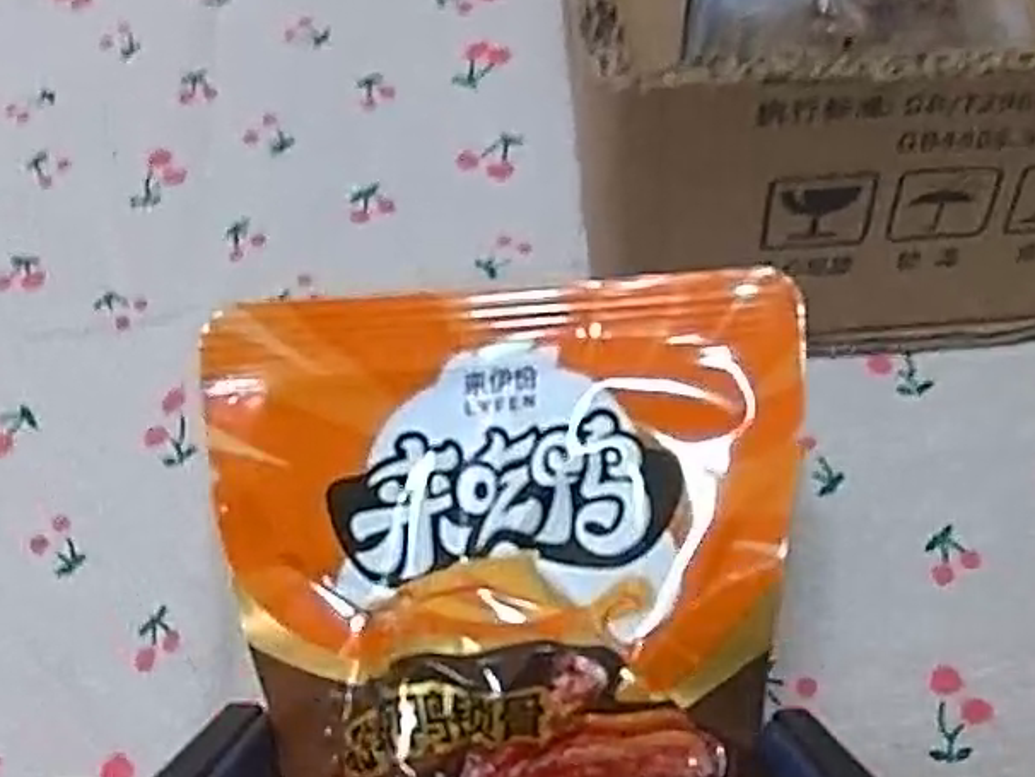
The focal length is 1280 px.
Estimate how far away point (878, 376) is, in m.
0.254
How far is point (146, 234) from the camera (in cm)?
28.3
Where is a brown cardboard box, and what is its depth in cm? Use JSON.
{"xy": [940, 197], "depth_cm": 21.9}
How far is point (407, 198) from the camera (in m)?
0.286
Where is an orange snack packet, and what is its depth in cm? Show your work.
Location: (502, 521)
Edges: (268, 703), (764, 670)
Size in the image = √((764 − 268)² + (703 − 670)²) = 497 px
True size ≈ 6.0 cm
Depth = focal length × true size ÷ size in the image = 1280 × 6.0 ÷ 497 = 15.5 cm
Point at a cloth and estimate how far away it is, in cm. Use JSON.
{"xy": [57, 58], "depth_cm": 32.3}
